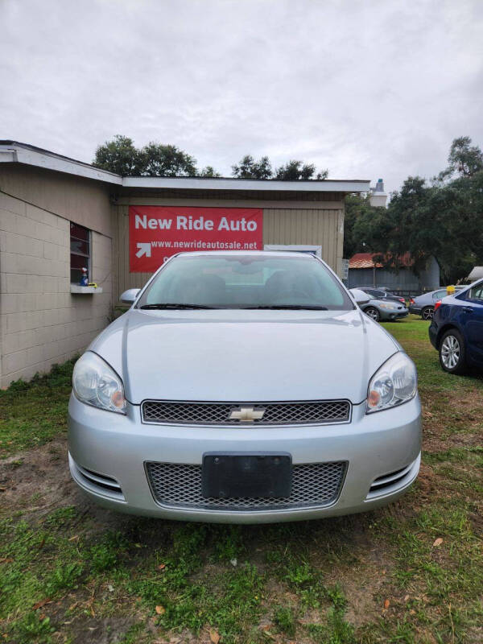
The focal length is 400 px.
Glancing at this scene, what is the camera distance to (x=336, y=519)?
6.71 feet

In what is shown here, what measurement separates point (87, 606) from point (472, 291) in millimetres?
5079

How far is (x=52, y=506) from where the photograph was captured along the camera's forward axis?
2172 mm

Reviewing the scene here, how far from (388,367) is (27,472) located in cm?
231

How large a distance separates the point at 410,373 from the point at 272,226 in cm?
641

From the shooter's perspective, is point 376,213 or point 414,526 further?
point 376,213

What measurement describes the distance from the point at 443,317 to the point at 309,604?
15.2 feet

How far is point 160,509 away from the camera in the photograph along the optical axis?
1563mm

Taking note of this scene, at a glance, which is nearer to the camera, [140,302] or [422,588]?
[422,588]

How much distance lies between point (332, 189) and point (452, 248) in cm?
2066

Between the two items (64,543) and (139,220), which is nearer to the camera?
(64,543)

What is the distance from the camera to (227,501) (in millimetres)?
1562

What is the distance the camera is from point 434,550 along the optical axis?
180cm

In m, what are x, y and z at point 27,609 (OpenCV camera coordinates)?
(-0.78, 1.05, 1.47)

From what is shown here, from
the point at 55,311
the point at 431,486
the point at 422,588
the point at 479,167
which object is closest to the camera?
the point at 422,588

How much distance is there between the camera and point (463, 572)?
1.66m

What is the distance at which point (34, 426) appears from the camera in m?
3.37

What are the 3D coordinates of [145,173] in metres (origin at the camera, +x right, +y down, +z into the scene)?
(-6.72, -10.38, 27.98)

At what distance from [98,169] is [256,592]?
6242 mm

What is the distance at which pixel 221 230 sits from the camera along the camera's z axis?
7840mm

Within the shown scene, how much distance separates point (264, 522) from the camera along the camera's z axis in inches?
60.3

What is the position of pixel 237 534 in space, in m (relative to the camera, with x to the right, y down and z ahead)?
(-0.02, 1.00, 1.89)

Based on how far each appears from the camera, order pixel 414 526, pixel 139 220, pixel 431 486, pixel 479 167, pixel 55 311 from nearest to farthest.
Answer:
pixel 414 526 → pixel 431 486 → pixel 55 311 → pixel 139 220 → pixel 479 167
